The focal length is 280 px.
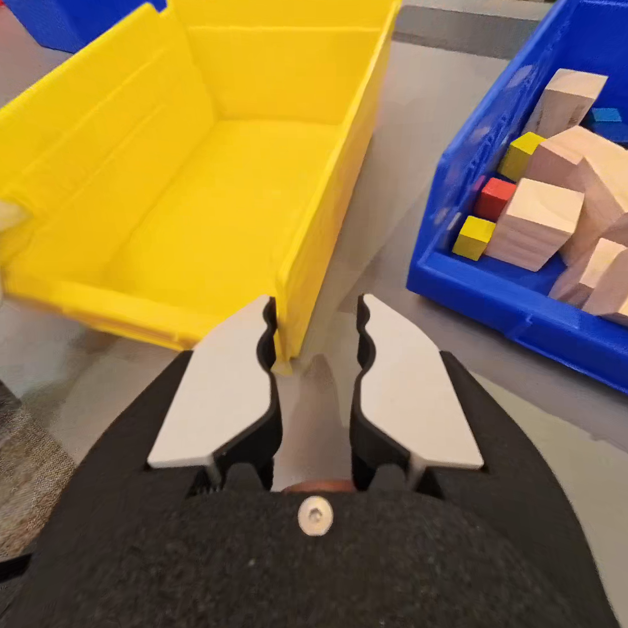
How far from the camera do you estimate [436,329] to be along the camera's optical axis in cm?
19.1

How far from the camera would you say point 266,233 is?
0.806 feet

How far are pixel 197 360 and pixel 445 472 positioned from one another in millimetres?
73

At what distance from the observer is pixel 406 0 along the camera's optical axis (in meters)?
0.463

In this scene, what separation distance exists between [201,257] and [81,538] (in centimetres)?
21.8

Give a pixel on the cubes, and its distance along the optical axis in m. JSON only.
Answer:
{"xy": [537, 223], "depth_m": 0.176}

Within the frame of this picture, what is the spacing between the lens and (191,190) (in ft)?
0.933

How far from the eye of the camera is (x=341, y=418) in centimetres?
17.0

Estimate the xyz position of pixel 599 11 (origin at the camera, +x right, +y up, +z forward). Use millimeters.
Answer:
(230, 242, 228)

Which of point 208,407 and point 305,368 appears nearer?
point 208,407

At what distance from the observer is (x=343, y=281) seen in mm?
218

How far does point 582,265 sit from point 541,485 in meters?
0.167

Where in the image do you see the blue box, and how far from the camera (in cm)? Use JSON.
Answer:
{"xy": [511, 311], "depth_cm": 14.3}

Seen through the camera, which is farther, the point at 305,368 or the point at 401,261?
the point at 401,261

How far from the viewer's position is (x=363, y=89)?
16.4 cm

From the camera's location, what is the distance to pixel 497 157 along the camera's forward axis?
221 millimetres

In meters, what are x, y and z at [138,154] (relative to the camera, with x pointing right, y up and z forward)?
(-0.155, 0.141, 0.257)

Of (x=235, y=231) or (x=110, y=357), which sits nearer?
(x=110, y=357)

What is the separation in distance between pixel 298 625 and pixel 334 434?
13.3 centimetres
